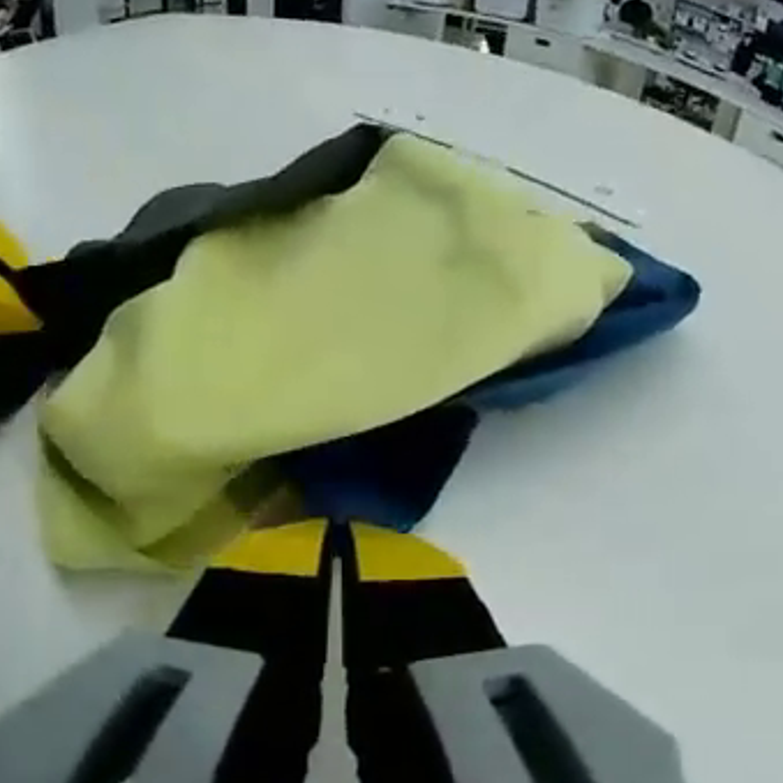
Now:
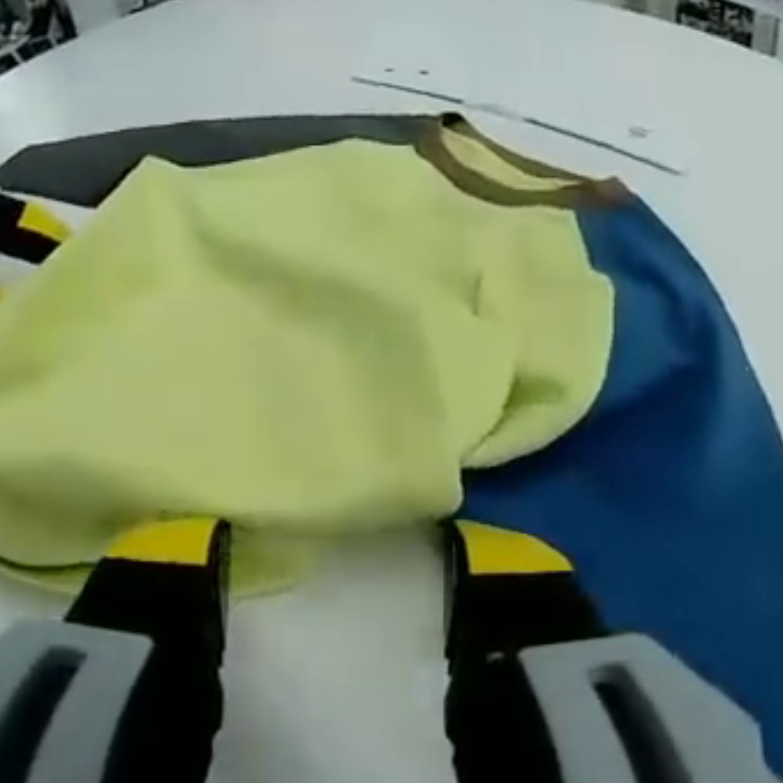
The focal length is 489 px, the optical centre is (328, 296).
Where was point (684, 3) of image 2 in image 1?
[651, 85]
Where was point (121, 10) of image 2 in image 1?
[102, 17]
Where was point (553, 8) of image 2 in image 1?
[530, 76]
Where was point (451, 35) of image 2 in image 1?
[439, 89]
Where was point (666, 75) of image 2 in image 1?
[630, 146]
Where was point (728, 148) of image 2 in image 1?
[680, 212]
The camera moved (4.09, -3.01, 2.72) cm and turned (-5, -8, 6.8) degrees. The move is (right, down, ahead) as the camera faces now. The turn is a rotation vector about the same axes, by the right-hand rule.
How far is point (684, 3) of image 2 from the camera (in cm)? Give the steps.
Same point in image 1: (651, 85)
Lens distortion: too large to triangulate
Estimated depth ≈ 279.5 cm
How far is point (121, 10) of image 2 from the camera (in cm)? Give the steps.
Same point in image 1: (102, 17)
Lens distortion: too large to triangulate
Estimated depth ≈ 507.1 cm
